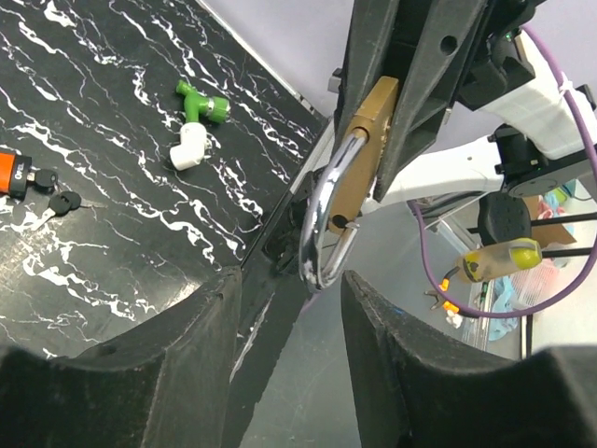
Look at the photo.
Operator: how far away is the point at (444,40) from the camera in this shot
Roughly is fine.
Robot: Looks like 8 inches.
Operator: Next, the distance between the point at (444,40) and the point at (540,231). Roughly is fine.
Robot: Just about 75 inches.
Operator: If I'm looking through this camera, how far away is the point at (232,264)? Roughly is fine.
Robot: Maybe 23 inches.
Operator: What's the camera's distance to the point at (286,315)? Roughly is fine.
Robot: That's 24 inches.
Operator: What's the camera's distance to the point at (77,189)? Roughly is fine.
Robot: The depth is 20 inches.
Operator: What distance is the point at (293,246) from the camera at? Roughly is fine.
Robot: The point at (293,246) sits about 26 inches away.
Operator: What's the 3D distance the point at (232,264) to the point at (293,246)? Roughly is fine.
Robot: About 4 inches apart.
Operator: Work out whether the point at (74,332) or the point at (540,231) is the more distant one.
Robot: The point at (540,231) sits farther back.
